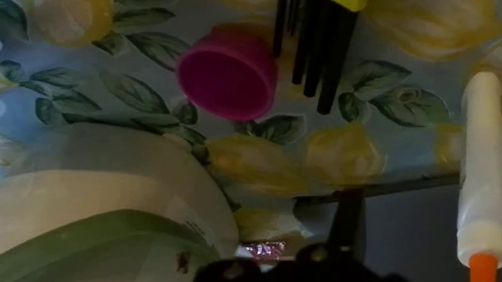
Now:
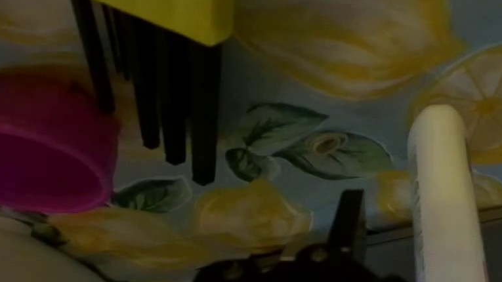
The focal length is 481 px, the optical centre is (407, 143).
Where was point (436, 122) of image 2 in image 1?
[482, 87]
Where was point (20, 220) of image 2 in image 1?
[187, 140]
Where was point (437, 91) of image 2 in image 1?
[485, 62]
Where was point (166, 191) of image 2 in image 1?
[290, 125]
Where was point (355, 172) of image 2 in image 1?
[423, 122]
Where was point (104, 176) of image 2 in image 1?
[270, 92]
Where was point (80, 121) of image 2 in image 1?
[261, 59]
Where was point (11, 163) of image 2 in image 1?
[214, 83]
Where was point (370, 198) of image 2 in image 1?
[430, 147]
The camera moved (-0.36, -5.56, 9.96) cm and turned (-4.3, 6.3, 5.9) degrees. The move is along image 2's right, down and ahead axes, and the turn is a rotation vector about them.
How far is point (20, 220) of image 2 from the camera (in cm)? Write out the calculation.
Same point in image 1: (187, 140)
Lens distortion: small
Without the rotation = (187, 140) rotated by (4.3, -6.3, -5.9) degrees = (118, 129)
Disparity in x = 118 − 20 = 98 px
Pixels from centre = 118 − 407 = -289 px
Depth = (focal length × move right − pixels from centre × move ahead) ÷ disparity = (481 × (-0.36) − (-289) × 9.96) ÷ 98 = (-173.16 − (-2878.44)) ÷ 98 = 2705.28 ÷ 98 = 27.6 cm
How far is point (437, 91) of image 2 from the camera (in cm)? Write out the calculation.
Same point in image 1: (485, 62)
Lens distortion: small
Without the rotation = (485, 62) rotated by (4.3, -6.3, -5.9) degrees = (422, 20)
Disparity in y = 20 − 91 = -71 px
Pixels from centre = 20 − 143 = -123 px
Depth = (focal length × move down − pixels from centre × move ahead) ÷ disparity = (481 × (-5.56) − (-123) × 9.96) ÷ (-71) = (-2674.36 − (-1225.08)) ÷ (-71) = -1449.28 ÷ (-71) = 20.4 cm
